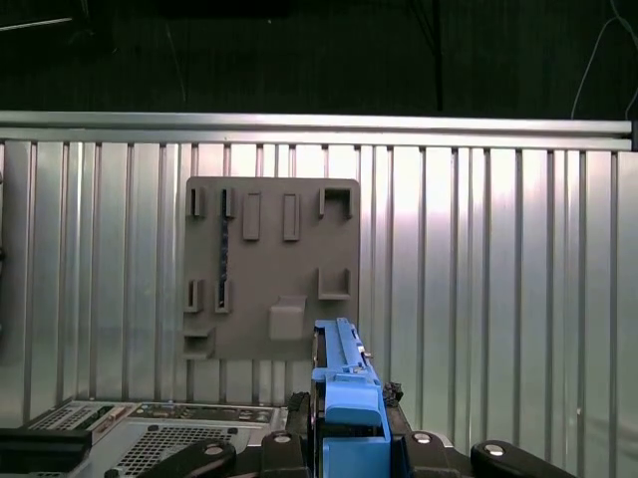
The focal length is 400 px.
Prompt: How far off is the grey fixture plate at x=270, y=259 from the spot at pixel x=269, y=86, in mm?
Response: 949mm.

Prompt: Tell me the distance from the viewpoint to the grey fixture plate at x=270, y=259. Give it in mm.
Response: 463mm.

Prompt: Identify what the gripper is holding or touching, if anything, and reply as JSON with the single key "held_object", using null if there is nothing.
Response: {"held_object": "blue plastic part"}

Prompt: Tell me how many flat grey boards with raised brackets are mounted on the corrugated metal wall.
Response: One board

Prompt: Check which of the spot at pixel x=24, y=122 and the spot at pixel x=269, y=86 is farther from the camera.
Response: The spot at pixel x=269, y=86.

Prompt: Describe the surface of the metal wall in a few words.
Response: Silvery with vertical ridges

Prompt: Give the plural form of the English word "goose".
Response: The plural of "goose" is "geese".

Prompt: Is the spot at pixel x=470, y=211 more in the foreground than the spot at pixel x=169, y=430?
Response: No.

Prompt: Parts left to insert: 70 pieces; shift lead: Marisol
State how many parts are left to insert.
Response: There are 70 pieces left to insert.

